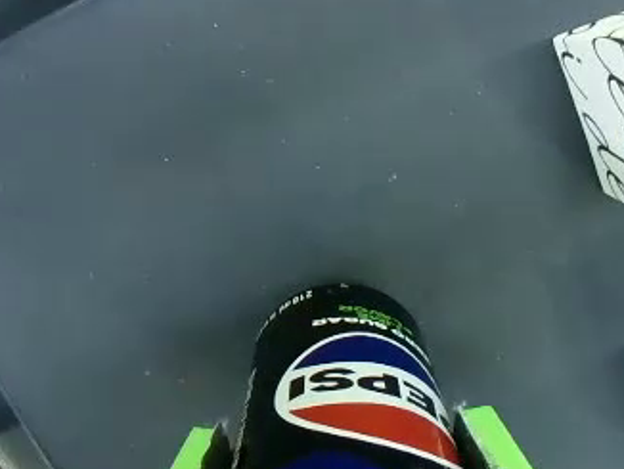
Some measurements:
Query: distance camera the can @ 339,424
a. 0.030 metres
b. 0.268 metres
c. 0.062 metres
d. 0.129 metres
Result: d
Query: How far from the point at 437,33 is the can @ 339,424?
a. 0.114 metres
b. 0.052 metres
c. 0.249 metres
Result: a
Query: How far away does the point at 16,295 sit from the point where this was shot?
a. 0.208 metres
b. 0.426 metres
Result: a
Query: Checking: how far is the point at 611,343 from my camera right now?
a. 0.130 metres
b. 0.214 metres
Result: b
Query: What is the distance between the camera and the point at 159,355?
a. 0.213 metres
b. 0.108 metres
Result: a
